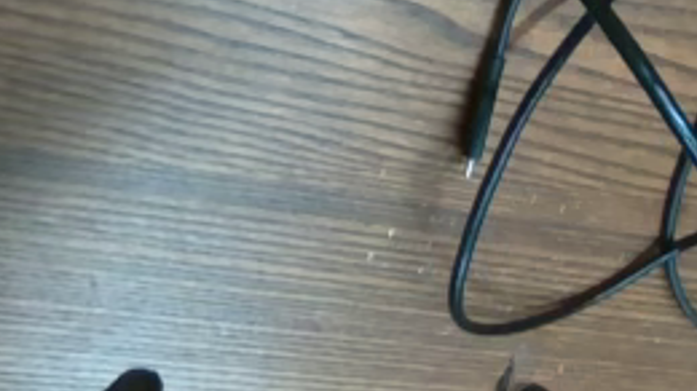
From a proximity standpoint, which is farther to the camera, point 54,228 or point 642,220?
point 642,220

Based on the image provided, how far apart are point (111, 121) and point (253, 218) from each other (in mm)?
56

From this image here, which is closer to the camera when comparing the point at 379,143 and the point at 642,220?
the point at 379,143

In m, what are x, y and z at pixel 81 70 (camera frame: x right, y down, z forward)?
(-0.079, -0.037, 0.255)

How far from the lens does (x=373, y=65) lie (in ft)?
0.912

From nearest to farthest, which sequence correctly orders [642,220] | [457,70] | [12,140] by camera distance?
[12,140] < [457,70] < [642,220]

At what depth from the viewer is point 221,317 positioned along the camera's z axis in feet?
0.985

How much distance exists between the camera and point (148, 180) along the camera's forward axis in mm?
274

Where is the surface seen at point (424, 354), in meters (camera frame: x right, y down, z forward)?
(0.028, 0.058, 0.329)

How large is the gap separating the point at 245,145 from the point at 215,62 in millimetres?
29

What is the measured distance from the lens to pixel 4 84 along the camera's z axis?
25.1cm

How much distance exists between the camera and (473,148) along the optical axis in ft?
0.970

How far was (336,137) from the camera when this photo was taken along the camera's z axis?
0.934 feet

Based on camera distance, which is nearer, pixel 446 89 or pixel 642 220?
pixel 446 89

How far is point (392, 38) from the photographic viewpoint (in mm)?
276

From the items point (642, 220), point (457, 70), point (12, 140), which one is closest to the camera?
point (12, 140)

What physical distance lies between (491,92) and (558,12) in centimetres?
3.5

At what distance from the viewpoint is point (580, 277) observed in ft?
1.093

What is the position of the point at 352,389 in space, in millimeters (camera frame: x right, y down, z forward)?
(1, 70, 327)

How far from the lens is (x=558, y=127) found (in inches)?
12.00

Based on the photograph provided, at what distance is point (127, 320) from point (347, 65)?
0.363 ft

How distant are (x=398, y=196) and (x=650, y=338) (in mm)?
131

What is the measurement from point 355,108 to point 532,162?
0.069 m
